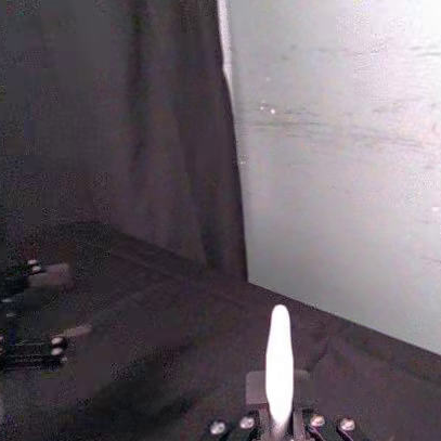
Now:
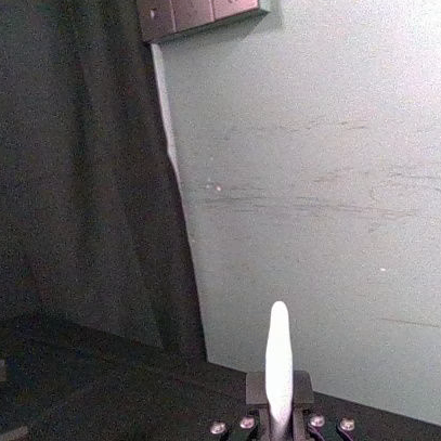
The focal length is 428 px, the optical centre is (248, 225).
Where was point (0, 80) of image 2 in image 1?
out of view
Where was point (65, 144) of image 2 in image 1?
[121, 56]
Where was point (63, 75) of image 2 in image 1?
out of view
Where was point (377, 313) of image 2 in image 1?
[422, 252]
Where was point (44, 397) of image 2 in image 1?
[100, 299]
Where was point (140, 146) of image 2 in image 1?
[195, 62]
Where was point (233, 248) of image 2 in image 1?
[282, 174]
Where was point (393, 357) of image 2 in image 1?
[433, 295]
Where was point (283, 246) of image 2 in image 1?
[333, 176]
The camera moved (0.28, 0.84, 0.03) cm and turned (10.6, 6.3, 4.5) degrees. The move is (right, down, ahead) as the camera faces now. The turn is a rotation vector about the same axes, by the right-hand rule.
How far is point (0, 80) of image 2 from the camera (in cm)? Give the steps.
Match in image 1: out of view, so can't triangulate
Estimated depth ≈ 69.6 cm
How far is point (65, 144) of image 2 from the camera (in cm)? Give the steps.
Match in image 1: (121, 56)
Lens distortion: small
With the camera's turn undone = (121, 56) rotated by (-10.6, -6.3, -4.5) degrees = (66, 149)
Parallax in y = 149 - 144 = 5 px, too small to triangulate
Estimated depth ≈ 77.6 cm
